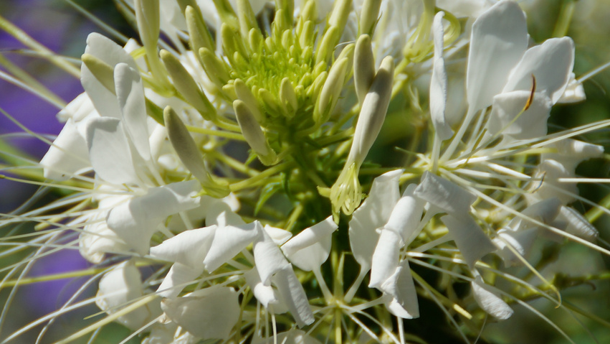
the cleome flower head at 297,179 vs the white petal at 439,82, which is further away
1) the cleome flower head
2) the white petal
1

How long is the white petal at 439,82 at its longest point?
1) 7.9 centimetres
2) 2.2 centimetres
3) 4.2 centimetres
2

